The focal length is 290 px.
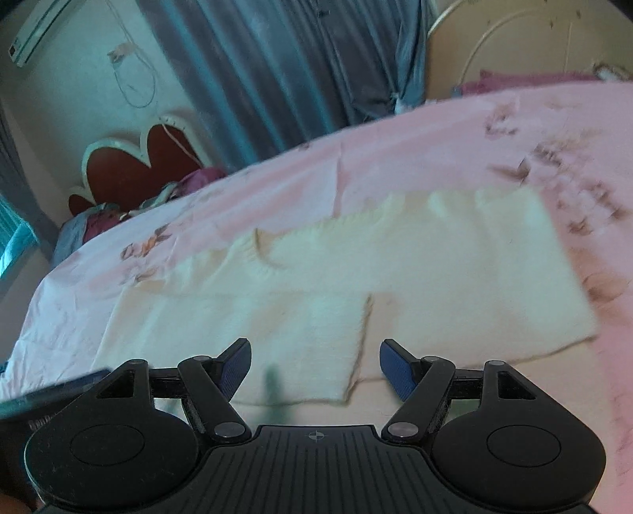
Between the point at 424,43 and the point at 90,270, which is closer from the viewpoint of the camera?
the point at 90,270

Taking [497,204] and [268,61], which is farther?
[268,61]

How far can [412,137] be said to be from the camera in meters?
0.352

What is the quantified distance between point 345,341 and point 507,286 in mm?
114

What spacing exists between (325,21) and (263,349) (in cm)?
145.3

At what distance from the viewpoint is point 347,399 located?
16.2cm

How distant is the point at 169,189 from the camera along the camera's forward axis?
1.544 metres

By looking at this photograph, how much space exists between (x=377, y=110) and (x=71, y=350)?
1494 millimetres

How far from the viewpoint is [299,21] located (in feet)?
3.219

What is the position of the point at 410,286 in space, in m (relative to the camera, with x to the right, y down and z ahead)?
(0.065, 0.009, 0.198)

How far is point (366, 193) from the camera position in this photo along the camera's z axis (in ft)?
1.005

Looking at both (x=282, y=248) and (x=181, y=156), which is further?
(x=181, y=156)

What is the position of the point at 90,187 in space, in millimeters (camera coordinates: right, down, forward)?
(-1687, -642, 1650)

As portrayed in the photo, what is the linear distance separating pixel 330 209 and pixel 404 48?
4.307 feet

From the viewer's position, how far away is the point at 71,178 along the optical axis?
5.337 ft

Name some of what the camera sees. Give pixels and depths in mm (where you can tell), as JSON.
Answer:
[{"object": "bedsheet", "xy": [395, 150], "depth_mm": 344}, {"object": "curved neckline", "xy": [269, 252], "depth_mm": 298}, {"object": "wall air conditioner", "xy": [37, 33]}]

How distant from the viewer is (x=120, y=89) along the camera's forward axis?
123.3cm

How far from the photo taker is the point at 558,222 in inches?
7.38
